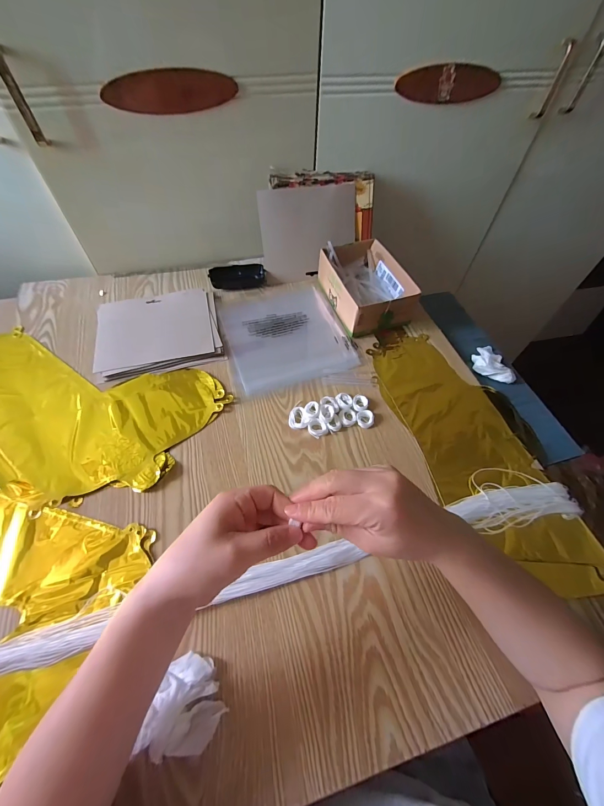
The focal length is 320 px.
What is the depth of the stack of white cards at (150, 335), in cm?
56.6
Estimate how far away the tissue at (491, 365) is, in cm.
55.7
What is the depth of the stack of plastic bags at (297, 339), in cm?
59.1
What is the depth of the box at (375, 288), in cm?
61.7
